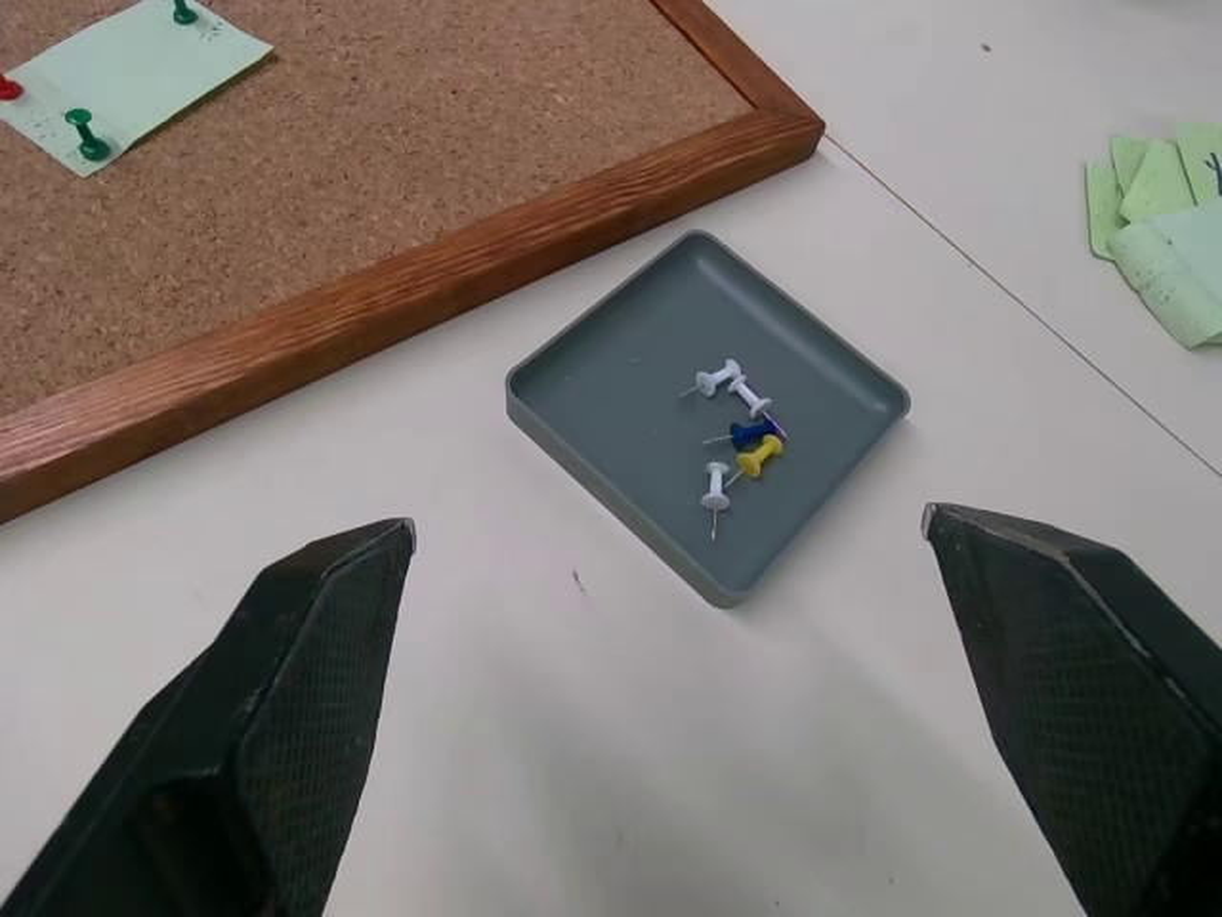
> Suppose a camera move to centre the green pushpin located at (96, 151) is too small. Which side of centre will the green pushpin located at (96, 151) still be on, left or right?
left
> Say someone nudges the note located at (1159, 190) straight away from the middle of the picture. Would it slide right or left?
right
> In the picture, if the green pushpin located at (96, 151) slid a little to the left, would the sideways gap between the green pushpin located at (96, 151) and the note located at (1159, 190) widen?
yes
